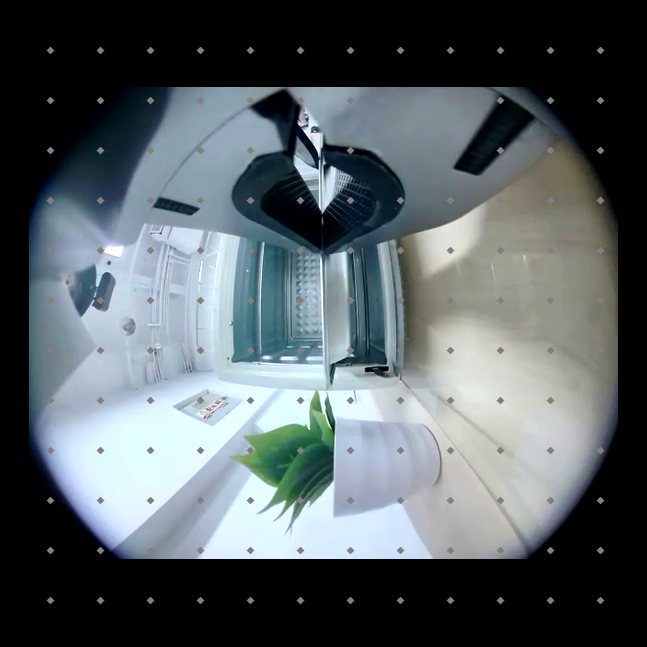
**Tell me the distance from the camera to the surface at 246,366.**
Roughly 17.6 cm.

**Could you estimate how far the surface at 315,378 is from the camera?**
Roughly 16.3 cm.

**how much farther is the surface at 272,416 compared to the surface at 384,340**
Roughly 80.3 cm.

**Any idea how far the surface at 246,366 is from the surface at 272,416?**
Roughly 111.4 cm.

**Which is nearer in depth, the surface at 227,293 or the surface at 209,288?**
The surface at 227,293.

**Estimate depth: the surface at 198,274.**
Roughly 168.1 cm.

